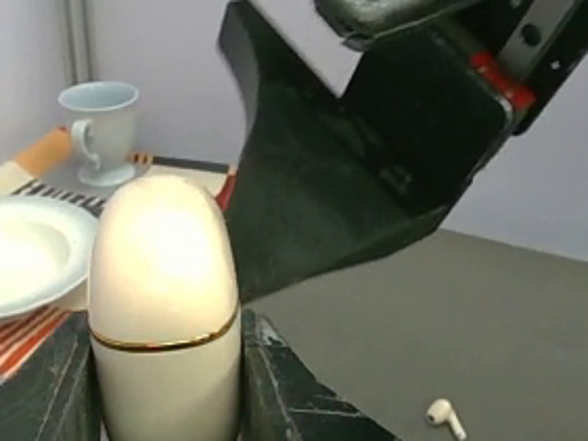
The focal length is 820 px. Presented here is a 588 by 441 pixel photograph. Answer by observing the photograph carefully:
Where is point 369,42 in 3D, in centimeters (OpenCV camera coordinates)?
(1.2, -2.9, 13.7)

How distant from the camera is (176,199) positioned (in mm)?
123

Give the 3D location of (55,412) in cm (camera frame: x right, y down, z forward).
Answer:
(-2.9, 2.3, 9.5)

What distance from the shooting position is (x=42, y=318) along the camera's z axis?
25.87 inches

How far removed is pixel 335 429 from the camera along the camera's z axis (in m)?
0.095

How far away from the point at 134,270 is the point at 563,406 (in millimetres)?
548

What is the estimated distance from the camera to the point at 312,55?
0.864m

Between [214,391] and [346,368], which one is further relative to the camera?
[346,368]

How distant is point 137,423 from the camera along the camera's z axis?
0.382 feet

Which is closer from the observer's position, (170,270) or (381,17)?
(170,270)

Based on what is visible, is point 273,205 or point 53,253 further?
point 53,253

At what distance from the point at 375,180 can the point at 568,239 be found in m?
0.642

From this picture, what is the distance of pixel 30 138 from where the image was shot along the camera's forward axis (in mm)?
959

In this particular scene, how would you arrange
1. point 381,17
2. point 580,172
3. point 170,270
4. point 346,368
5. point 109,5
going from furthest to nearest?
point 109,5, point 580,172, point 346,368, point 381,17, point 170,270

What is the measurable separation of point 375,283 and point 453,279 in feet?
0.225

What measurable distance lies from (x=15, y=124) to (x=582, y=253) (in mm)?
628

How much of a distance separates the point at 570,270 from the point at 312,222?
0.591 metres

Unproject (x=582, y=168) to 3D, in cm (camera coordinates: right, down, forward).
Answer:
(26.2, -4.8, 80.1)

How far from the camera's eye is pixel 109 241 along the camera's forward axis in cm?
11.7

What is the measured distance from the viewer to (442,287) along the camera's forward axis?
0.733 metres

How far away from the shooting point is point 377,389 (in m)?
0.609

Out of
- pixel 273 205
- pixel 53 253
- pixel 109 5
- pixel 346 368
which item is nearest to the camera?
pixel 273 205

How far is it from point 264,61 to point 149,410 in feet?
0.525
